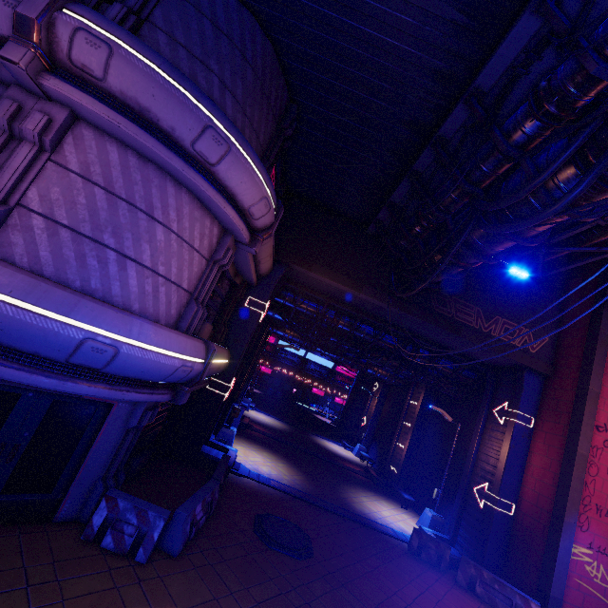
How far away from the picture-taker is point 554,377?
1405 cm

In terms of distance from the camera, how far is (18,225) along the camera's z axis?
213 inches

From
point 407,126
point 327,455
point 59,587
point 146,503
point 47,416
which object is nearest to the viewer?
point 59,587

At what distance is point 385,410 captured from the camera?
29750 millimetres

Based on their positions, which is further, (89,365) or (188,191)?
(188,191)

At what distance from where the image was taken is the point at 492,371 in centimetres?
1650

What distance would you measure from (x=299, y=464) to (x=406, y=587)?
9.29m

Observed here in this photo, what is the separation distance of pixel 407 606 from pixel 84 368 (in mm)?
10837

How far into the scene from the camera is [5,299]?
15.1 ft

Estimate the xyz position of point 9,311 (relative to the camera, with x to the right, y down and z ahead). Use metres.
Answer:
(-4.43, 0.11, 4.57)

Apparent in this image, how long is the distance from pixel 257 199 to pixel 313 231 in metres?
6.93

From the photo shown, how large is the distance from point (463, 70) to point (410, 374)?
592 inches

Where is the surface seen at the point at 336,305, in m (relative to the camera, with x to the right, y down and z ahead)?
(1.82, 0.08, 16.86)

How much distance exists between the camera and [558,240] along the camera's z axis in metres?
12.7

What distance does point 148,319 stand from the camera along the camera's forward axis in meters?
6.64

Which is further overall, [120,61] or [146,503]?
[146,503]

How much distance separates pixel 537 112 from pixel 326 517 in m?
14.6

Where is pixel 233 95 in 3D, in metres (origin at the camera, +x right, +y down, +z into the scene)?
(-1.74, -5.12, 7.46)

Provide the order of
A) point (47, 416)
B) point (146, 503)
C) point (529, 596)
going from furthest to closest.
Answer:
point (529, 596) → point (146, 503) → point (47, 416)

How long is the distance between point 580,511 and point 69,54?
19.8 metres

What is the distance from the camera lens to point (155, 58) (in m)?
5.57

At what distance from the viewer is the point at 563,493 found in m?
11.5

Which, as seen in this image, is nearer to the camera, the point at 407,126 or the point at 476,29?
the point at 476,29
